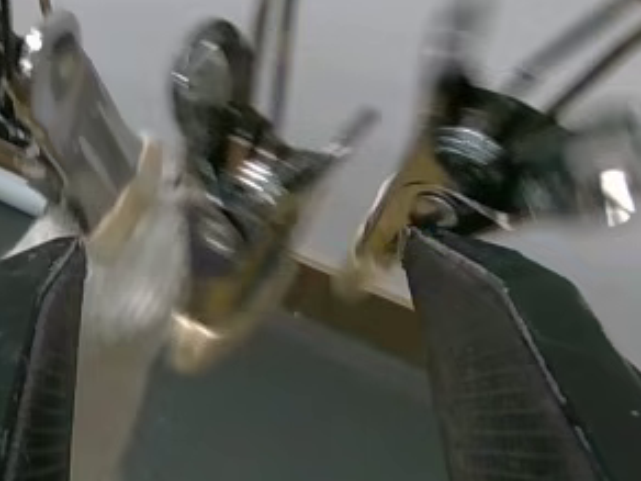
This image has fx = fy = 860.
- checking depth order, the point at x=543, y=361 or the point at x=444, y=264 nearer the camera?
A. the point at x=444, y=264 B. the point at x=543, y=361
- B
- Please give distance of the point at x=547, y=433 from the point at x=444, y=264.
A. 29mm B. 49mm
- A
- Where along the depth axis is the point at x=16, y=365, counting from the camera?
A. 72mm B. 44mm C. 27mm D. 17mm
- A
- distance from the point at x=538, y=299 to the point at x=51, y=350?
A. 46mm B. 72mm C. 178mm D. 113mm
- A
